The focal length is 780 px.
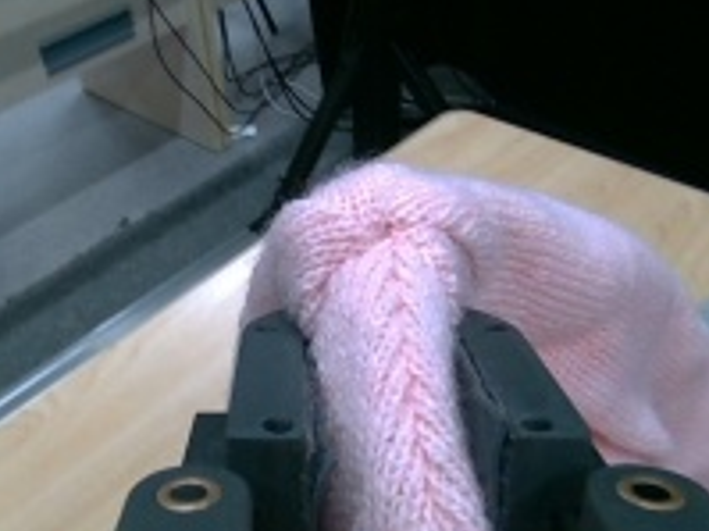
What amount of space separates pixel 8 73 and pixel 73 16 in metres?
0.165

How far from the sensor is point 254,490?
76 millimetres

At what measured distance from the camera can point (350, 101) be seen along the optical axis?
161.7 cm

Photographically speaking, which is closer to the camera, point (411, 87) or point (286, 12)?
point (411, 87)

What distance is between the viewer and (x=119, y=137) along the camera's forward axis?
192.4cm

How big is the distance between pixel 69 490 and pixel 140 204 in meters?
1.310

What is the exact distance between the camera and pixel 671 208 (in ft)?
2.141

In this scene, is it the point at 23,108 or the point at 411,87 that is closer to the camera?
the point at 411,87

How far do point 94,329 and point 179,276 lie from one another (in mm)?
204

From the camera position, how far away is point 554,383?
0.291 ft

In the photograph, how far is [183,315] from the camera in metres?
0.572

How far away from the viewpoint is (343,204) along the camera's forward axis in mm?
123

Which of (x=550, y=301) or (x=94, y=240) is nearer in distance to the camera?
(x=550, y=301)

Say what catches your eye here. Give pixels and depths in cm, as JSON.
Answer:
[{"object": "hat", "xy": [571, 311], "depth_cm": 14.8}]

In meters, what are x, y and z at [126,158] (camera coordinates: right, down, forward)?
(-0.550, -0.255, 1.847)

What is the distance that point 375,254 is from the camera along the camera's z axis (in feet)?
0.375

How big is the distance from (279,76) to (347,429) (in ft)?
6.756

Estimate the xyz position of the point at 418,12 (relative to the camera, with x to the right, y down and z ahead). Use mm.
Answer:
(140, -567, 1810)
